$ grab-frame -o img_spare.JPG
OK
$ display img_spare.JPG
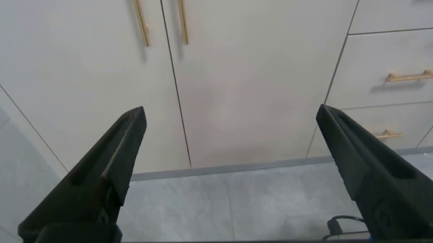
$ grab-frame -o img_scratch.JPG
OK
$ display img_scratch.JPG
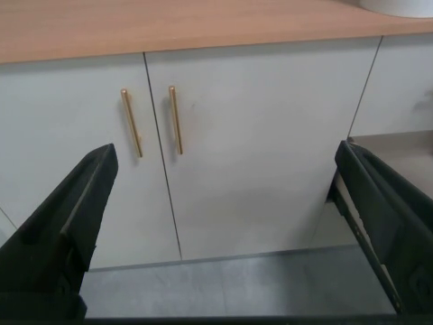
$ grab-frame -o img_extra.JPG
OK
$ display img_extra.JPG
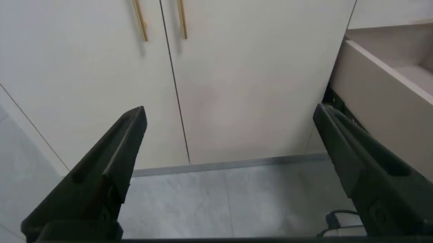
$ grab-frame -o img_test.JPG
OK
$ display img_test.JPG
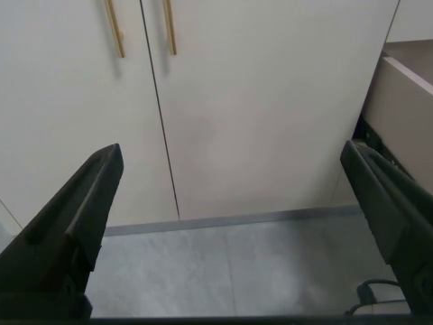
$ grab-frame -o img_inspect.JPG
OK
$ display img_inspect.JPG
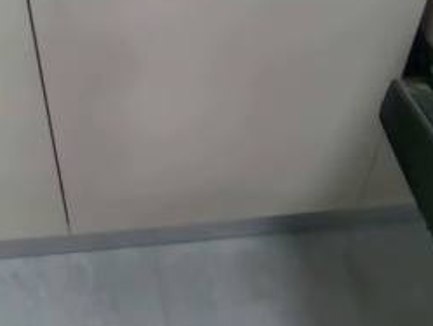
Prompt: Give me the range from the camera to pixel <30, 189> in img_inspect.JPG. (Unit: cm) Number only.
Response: 67.7

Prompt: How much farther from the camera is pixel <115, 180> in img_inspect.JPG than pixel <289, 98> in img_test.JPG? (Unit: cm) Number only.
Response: 13.6

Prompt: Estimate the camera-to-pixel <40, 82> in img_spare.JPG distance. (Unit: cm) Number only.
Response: 51.4

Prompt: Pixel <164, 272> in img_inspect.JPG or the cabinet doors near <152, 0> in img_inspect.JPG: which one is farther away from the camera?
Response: pixel <164, 272> in img_inspect.JPG

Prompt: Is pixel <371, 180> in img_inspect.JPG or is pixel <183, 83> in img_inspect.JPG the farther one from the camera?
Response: pixel <371, 180> in img_inspect.JPG

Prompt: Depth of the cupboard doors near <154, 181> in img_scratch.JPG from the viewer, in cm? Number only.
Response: 65.2

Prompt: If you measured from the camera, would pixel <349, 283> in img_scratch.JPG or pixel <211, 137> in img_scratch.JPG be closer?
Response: pixel <211, 137> in img_scratch.JPG

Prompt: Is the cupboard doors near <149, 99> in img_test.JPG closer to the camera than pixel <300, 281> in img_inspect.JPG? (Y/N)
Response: Y

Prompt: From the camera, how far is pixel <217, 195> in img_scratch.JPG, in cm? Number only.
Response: 71.3

